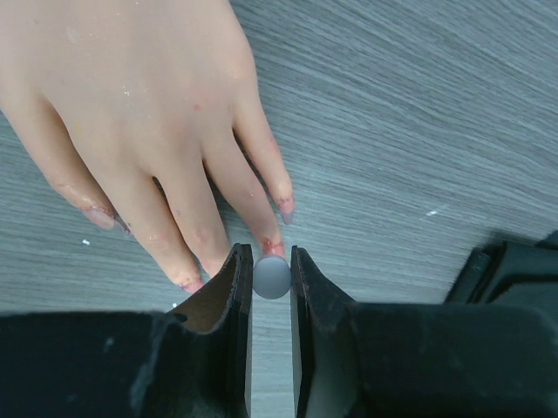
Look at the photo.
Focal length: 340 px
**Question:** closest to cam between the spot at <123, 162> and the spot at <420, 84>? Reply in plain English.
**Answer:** From the camera's viewpoint, the closer of the spot at <123, 162> and the spot at <420, 84> is the spot at <123, 162>.

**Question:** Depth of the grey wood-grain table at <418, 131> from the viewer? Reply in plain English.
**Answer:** The depth at the grey wood-grain table at <418, 131> is 18.5 cm.

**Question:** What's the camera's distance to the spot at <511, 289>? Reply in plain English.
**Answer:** The range from the camera to the spot at <511, 289> is 22.5 cm.

